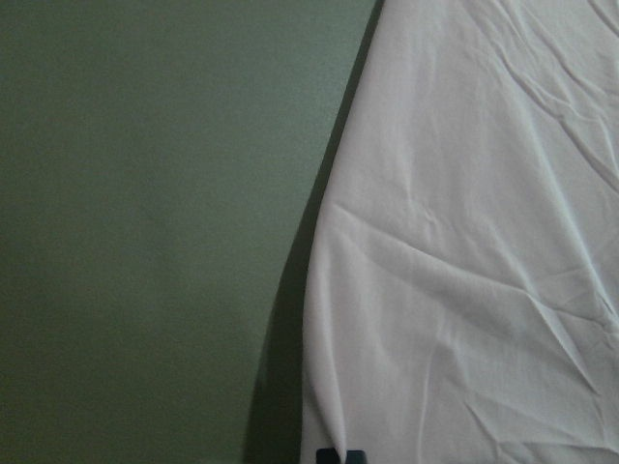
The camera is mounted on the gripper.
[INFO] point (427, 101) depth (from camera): 22.2 cm
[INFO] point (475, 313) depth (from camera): 21.5 cm
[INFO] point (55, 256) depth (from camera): 14.3 cm
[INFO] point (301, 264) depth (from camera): 18.1 cm
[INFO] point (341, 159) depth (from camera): 19.6 cm
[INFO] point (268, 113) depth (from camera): 18.4 cm
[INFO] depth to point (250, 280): 17.0 cm
